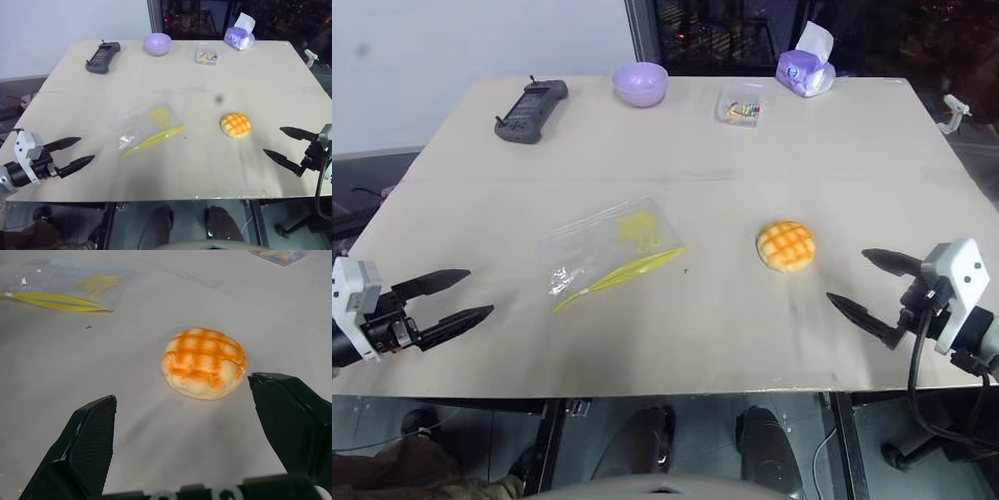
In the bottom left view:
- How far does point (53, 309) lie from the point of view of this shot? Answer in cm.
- Approximately 29.0 centimetres
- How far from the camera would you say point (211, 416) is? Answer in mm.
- Approximately 199 millimetres
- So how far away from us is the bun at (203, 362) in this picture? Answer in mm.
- Approximately 204 millimetres
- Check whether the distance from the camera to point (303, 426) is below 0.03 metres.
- No
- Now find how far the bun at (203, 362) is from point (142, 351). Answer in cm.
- Approximately 8.4 centimetres
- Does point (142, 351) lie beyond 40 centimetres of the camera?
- No
